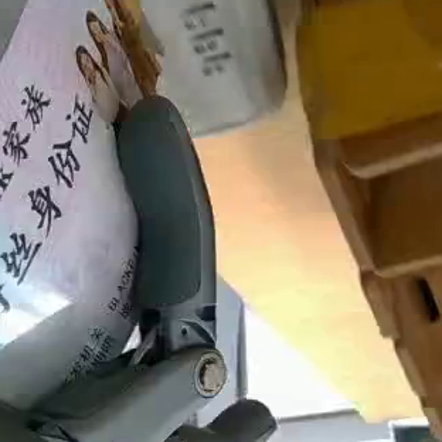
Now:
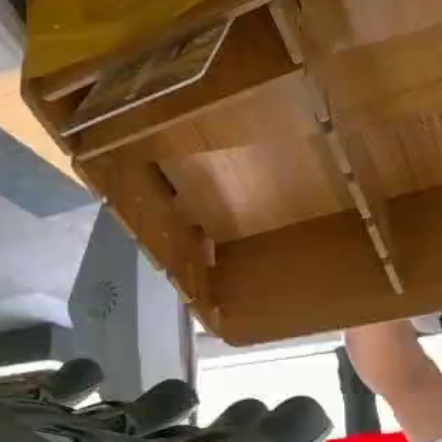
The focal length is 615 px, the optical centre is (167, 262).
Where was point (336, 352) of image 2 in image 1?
out of view
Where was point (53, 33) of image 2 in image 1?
[365, 66]
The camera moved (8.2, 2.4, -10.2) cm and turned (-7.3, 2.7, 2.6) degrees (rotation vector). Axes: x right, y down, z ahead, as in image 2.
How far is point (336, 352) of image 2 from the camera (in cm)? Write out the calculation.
In image 1: out of view, so can't triangulate
Estimated depth ~ 352.8 cm
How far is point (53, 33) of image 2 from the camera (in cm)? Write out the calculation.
In image 1: (365, 66)
Lens distortion: small
Without the rotation = (365, 66) rotated by (7.3, -2.7, -2.6) degrees = (332, -30)
Disparity in x = 332 - 53 = 279 px
Pixels from centre = 332 - 167 = 165 px
Depth = (focal length * move right - pixels from centre * move ahead) / disparity = (615 * 8.2 - 165 * (-10.2)) / 279 = (5043 - (-1683)) / 279 = 6726 / 279 = 24.1 cm
